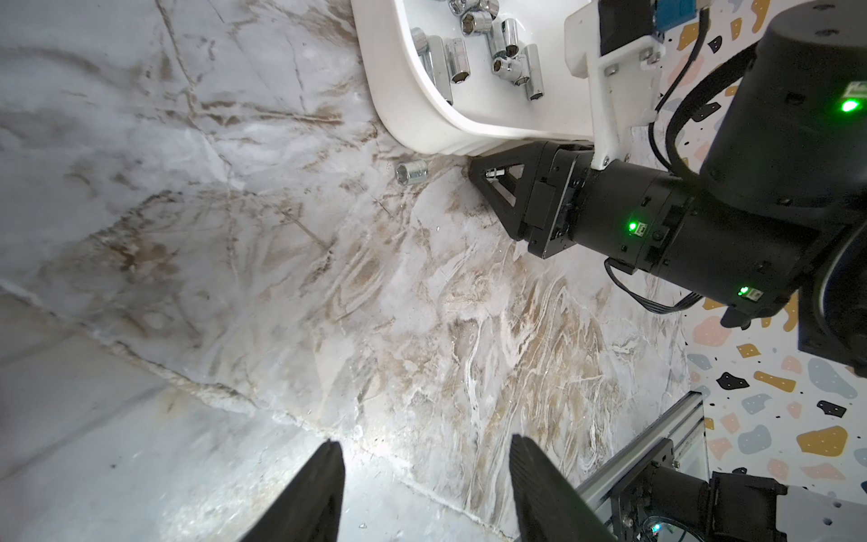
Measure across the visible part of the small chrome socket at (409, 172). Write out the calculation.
Physical size ~ 2.4 cm
Endpoints: (395, 175), (428, 169)
Apparent size = sqrt((428 - 395)**2 + (175 - 169)**2) = 34 px
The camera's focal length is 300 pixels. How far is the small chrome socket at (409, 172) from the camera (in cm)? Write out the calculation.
Depth = focal length * physical size / apparent size = 300 * 2.4 / 34 = 21.2 cm
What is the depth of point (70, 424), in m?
0.12
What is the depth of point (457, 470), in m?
0.24
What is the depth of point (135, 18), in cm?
14.6
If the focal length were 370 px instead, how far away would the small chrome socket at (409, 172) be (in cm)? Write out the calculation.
Depth = focal length * physical size / apparent size = 370 * 2.4 / 34 = 26.1 cm
